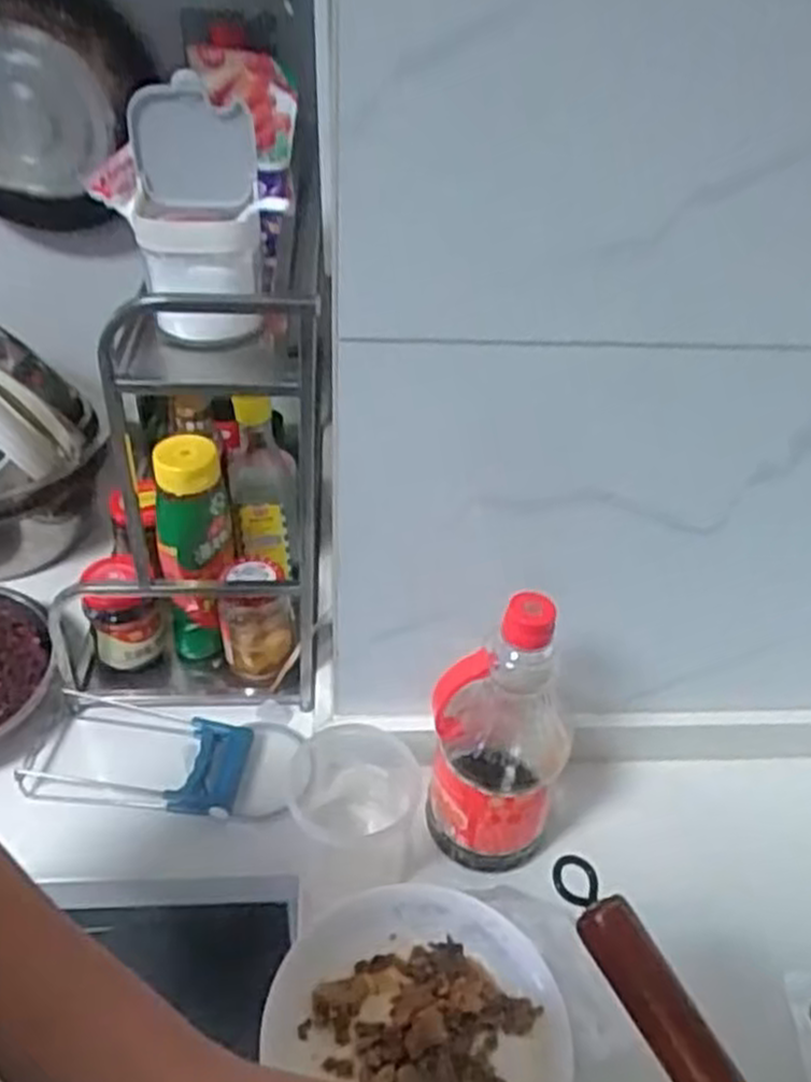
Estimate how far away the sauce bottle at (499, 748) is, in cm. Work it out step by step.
Edges: (517, 592), (502, 870)
Physical span ≈ 21.0 cm
Span in the image = √((517 - 502)² + (870 - 592)²) = 278 px
Focal length ≈ 850 px
Distance from the camera = focal length · physical span / span in the image = 850 · 21.0 / 278 = 64.2 cm
